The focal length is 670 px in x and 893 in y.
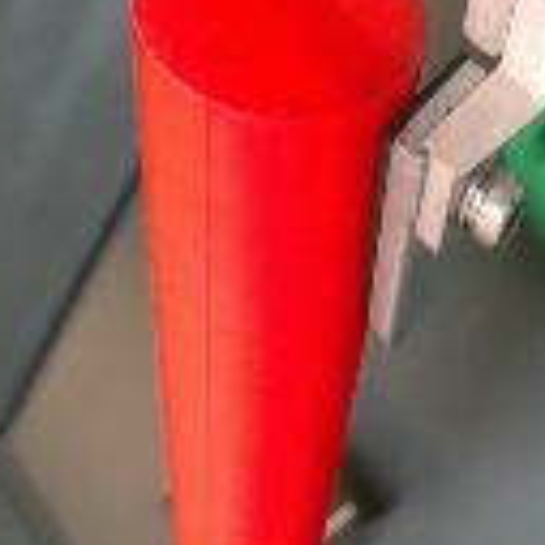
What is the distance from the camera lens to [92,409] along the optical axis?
557mm

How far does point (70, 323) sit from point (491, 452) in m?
0.353

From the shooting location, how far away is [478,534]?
417 millimetres

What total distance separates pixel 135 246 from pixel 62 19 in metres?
0.142

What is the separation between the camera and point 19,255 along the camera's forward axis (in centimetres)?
55.6

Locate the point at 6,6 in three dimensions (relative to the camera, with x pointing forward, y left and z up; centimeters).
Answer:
(51.0, 19.9, 14.9)

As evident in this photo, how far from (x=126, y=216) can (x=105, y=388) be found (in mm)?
109

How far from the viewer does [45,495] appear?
0.571 m

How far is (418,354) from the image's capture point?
446mm

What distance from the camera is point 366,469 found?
0.451 m

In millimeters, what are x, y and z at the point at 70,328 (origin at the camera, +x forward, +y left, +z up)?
(575, 173, -37)

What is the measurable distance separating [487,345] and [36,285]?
36.4cm

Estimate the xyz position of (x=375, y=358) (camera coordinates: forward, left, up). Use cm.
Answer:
(45.9, -7.1, -4.5)

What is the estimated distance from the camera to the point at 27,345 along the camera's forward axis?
576 mm

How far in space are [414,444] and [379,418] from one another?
0.027m

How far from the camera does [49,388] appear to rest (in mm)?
580

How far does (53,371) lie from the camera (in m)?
0.579
